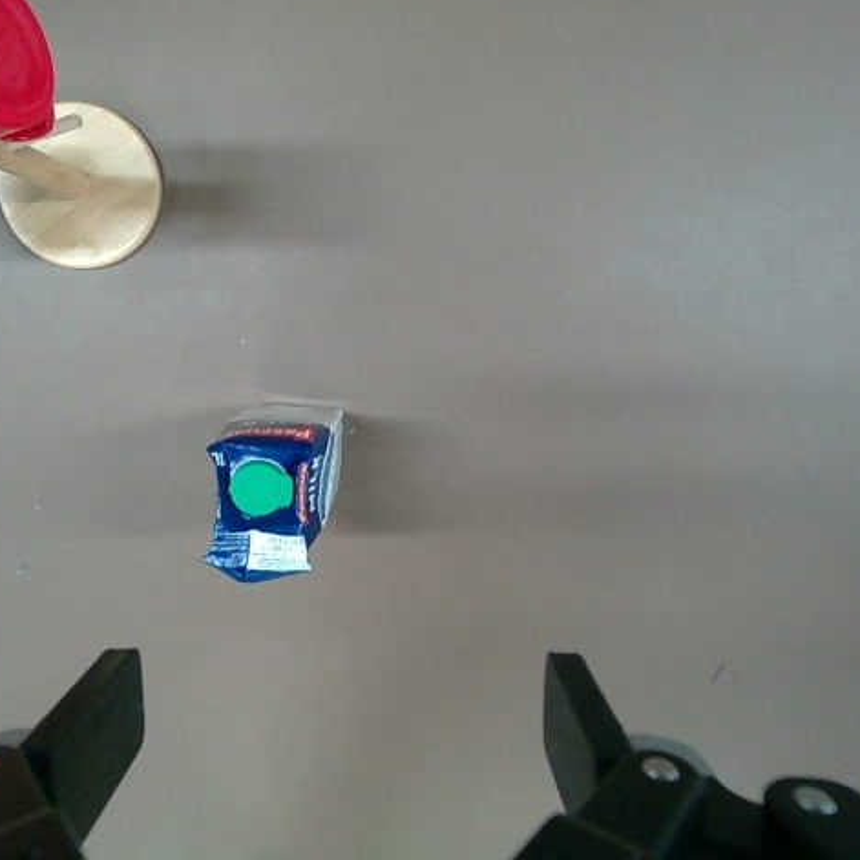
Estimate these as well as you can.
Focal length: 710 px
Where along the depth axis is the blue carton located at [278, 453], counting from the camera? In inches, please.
It's 16 inches away.
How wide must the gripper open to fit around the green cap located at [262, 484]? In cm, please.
I'd say 3 centimeters.
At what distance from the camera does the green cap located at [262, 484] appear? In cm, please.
The depth is 40 centimeters.
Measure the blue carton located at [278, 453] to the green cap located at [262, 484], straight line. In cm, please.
2 centimeters or so.
